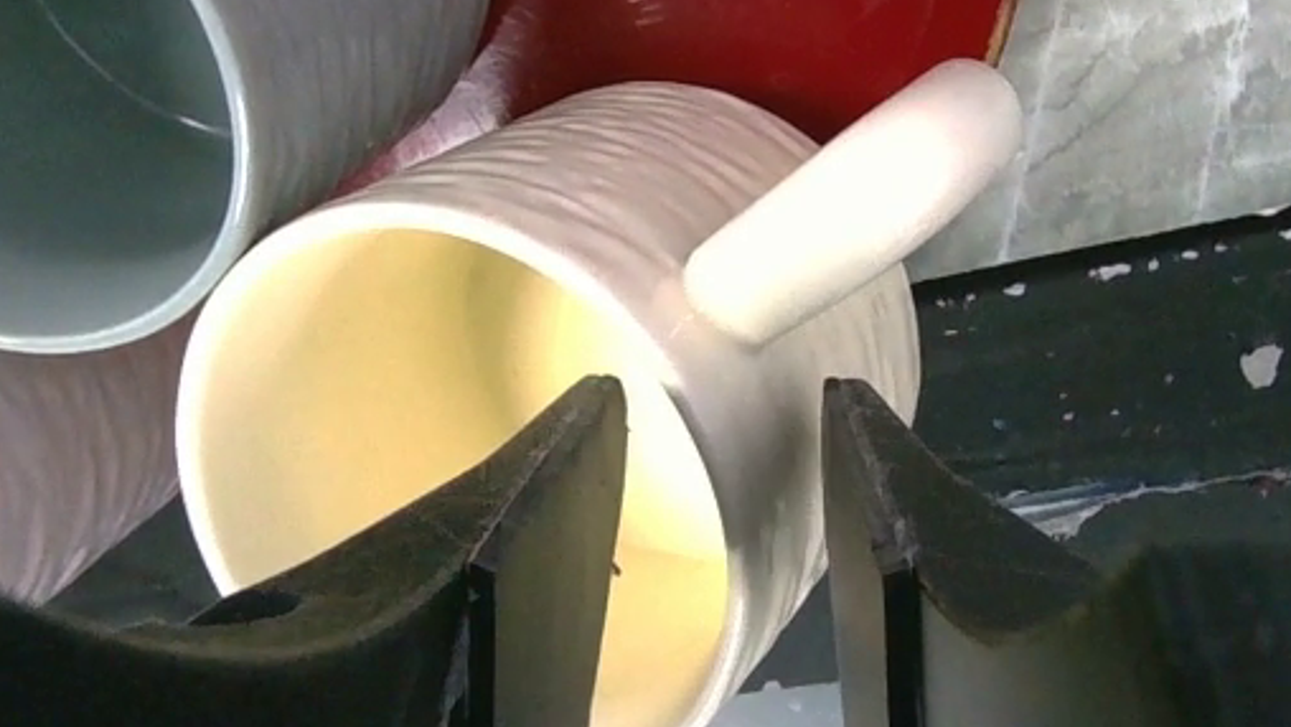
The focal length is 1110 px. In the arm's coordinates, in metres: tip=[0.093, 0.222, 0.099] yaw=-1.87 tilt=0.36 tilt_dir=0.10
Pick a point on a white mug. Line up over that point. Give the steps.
White mug: at (636, 240)
Spot straight below the gripper: (722, 397)
Gap right in the picture ≈ -0.012 m
Gap up in the picture ≈ 0.021 m
Picture right, in the arm's axes = (cos(yaw), sin(yaw)) = (cos(-1.87), sin(-1.87)) = (-0.295, -0.956)
Picture up, in the arm's axes = (-sin(yaw), cos(yaw)) = (0.956, -0.295)
Move = gap right × picture right + gap up × picture up = -0.012 × (-0.295, -0.956) + 0.021 × (0.956, -0.295) = (0.024, 0.005) m
Target = tip + move = (0.093, 0.222) + (0.024, 0.005) = (0.117, 0.227) m
Distance to move = √(0.024² + 0.005²) = 0.025 m
Lined up before the move (within 0.02 m)? 0.025 ≥ 0.02, so no
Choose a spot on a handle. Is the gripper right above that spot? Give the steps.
Handle: at (875, 194)
Spot straight below the gripper: (722, 397)
Gap right in the picture ≈ 0.018 m
Gap up in the picture ≈ 0.033 m
Picture right, in the arm's axes = (cos(yaw), sin(yaw)) = (cos(-1.87), sin(-1.87)) = (-0.295, -0.956)
Picture up, in the arm's axes = (-sin(yaw), cos(yaw)) = (0.956, -0.295)
Move = gap right × picture right + gap up × picture up = 0.018 × (-0.295, -0.956) + 0.033 × (0.956, -0.295) = (0.026, -0.027) m
Target = tip + move = (0.093, 0.222) + (0.026, -0.027) = (0.119, 0.195) m
Distance to move = √(0.026² + (-0.027)²) = 0.037 m
Lined up (within 0.02 m)? 0.037 ≥ 0.02, so no
